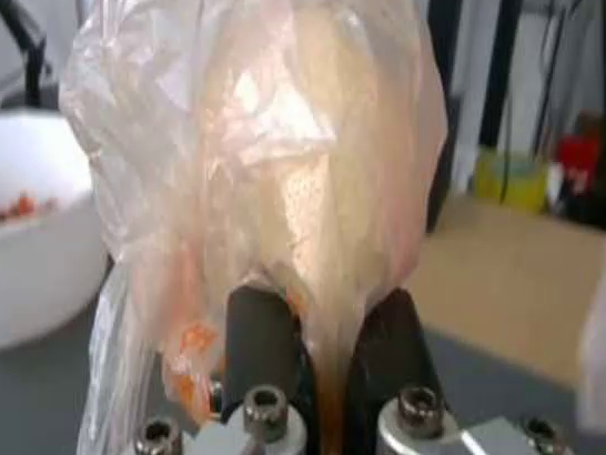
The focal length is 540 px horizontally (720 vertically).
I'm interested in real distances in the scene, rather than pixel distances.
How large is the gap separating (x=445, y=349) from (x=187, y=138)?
388 millimetres

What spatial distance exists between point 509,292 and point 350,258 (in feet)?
1.553

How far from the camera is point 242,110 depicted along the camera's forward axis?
116 millimetres

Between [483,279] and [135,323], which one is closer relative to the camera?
[135,323]

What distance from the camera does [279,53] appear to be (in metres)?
0.116

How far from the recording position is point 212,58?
0.120m

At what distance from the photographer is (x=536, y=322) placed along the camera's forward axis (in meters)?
0.506

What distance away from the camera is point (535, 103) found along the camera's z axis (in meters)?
1.831

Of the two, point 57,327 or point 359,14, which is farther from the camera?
point 57,327

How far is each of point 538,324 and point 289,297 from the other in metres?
0.451

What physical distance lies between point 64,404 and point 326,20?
0.352m

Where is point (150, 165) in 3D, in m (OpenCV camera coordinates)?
(-0.036, -0.011, 0.127)

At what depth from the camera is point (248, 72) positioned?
0.117 meters

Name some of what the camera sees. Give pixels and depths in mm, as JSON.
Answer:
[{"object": "tan bun", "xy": [261, 123], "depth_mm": 114}]

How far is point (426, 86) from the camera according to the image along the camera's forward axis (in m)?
0.128

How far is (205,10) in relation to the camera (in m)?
0.123

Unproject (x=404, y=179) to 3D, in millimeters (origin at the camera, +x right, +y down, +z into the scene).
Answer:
(21, -7, 118)

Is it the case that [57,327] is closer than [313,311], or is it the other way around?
[313,311]
